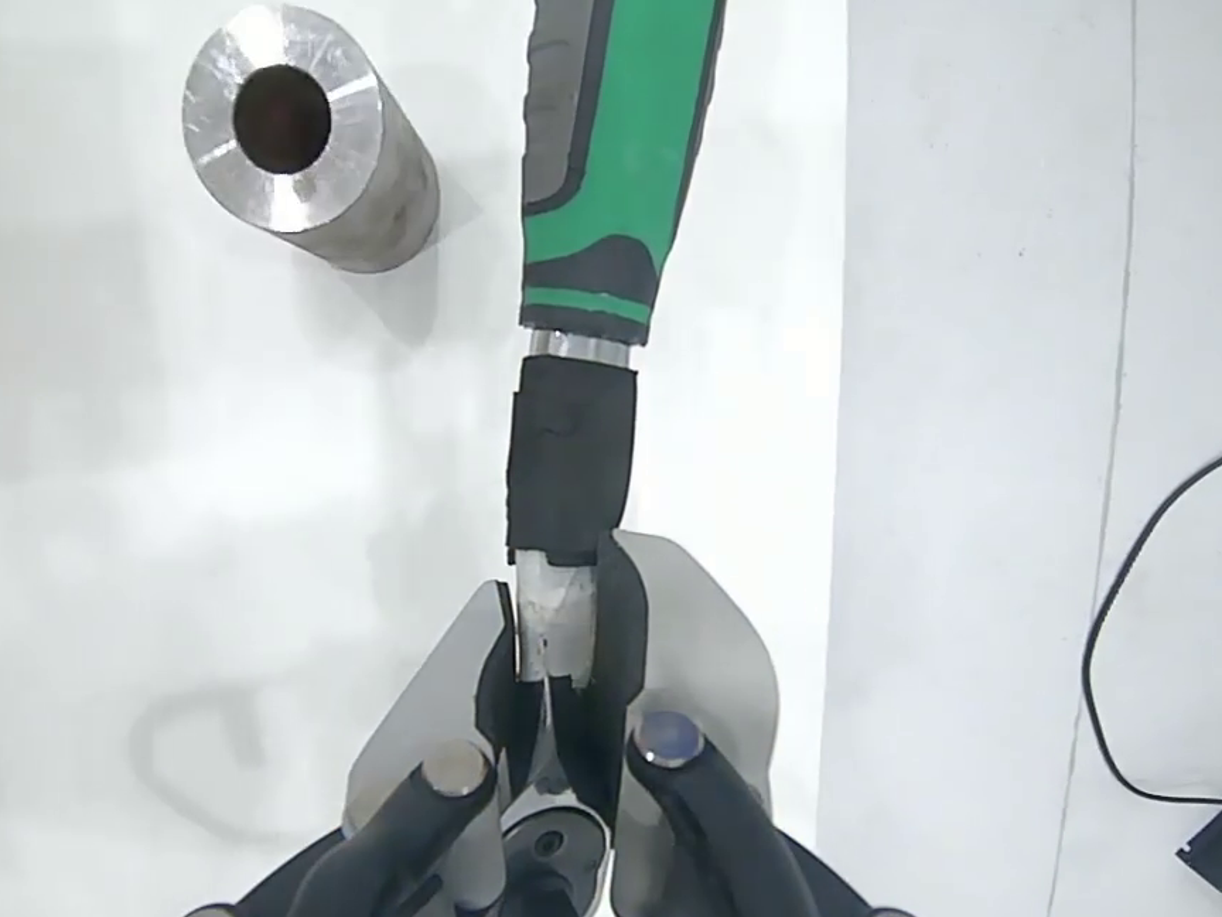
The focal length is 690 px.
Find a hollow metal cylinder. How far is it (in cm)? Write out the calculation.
Pixel: (297, 136)
Edge pixels: (223, 27), (384, 269)
Size in pixels = sqrt((384 - 223)^2 + (269 - 27)^2) = 291 px
True size: about 5.6 cm
Distance from the camera = focal length * true size / size in pixels = 690 * 5.6 / 291 = 13.3 cm
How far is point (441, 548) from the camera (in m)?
0.196
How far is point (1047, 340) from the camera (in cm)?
72.9
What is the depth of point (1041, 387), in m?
0.739
